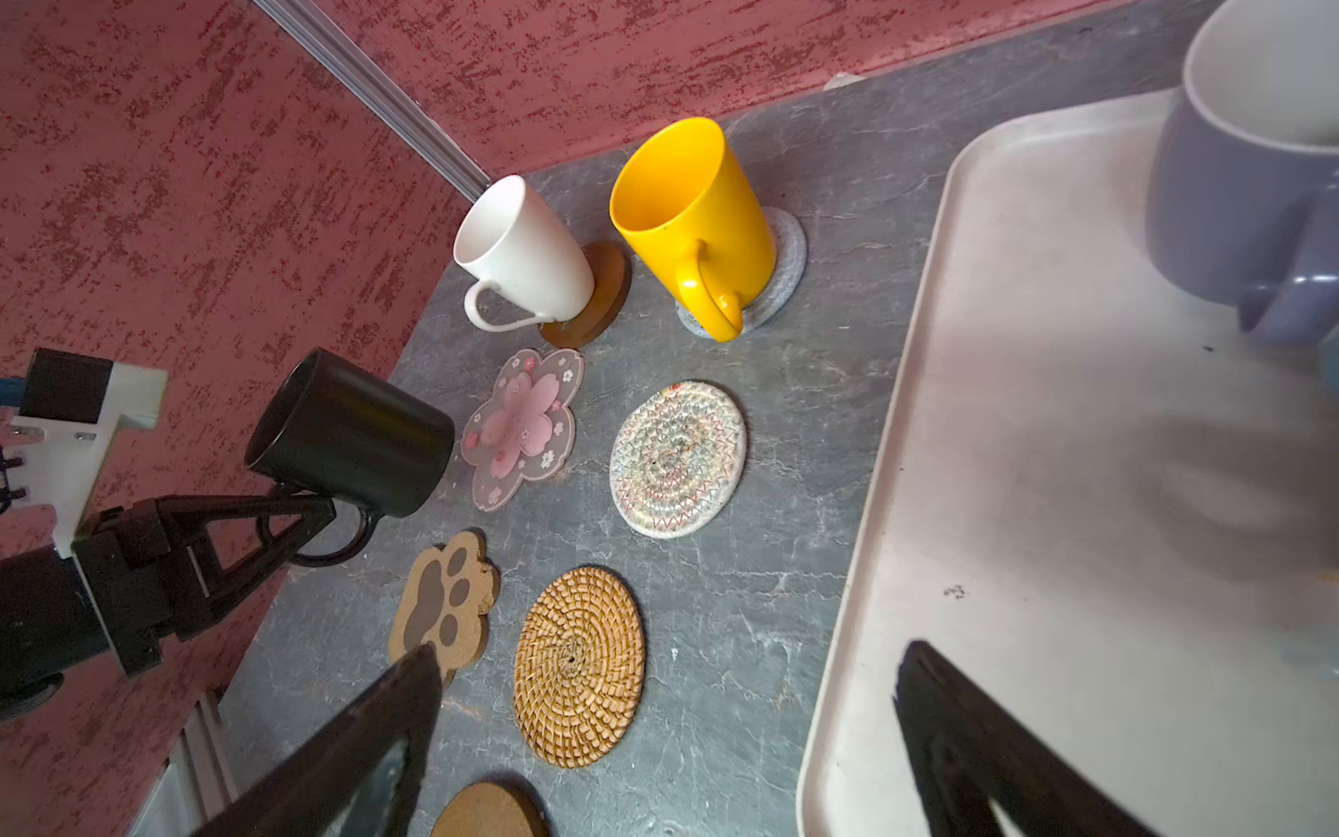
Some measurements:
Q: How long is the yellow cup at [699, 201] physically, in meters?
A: approximately 0.118 meters
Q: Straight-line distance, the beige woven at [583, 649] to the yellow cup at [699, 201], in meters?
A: approximately 0.265 meters
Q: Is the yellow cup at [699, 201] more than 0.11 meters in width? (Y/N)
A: N
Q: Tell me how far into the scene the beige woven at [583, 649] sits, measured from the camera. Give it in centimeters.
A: approximately 30.2 centimeters
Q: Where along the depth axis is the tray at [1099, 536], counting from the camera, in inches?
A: approximately 7.6 inches
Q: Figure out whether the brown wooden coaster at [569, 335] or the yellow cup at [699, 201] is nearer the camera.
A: the yellow cup
